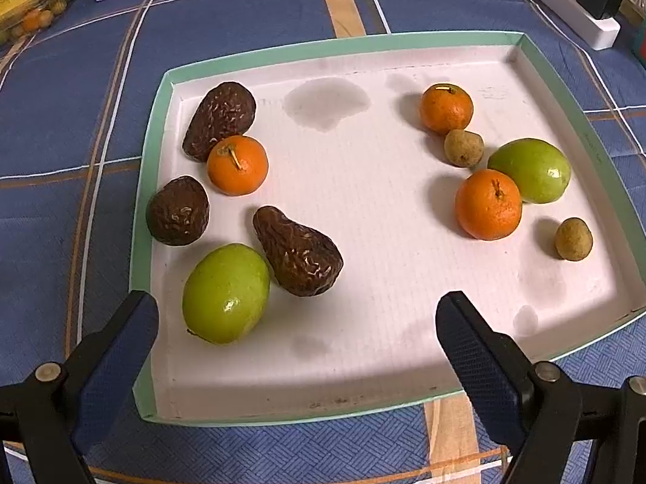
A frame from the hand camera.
Q1. Measure the width of the green apple @ (227,291) from the image. (in metres)
A1. 0.039m.

Q2. What is the depth value of the tray @ (355,166) in metres?
A2. 0.229m.

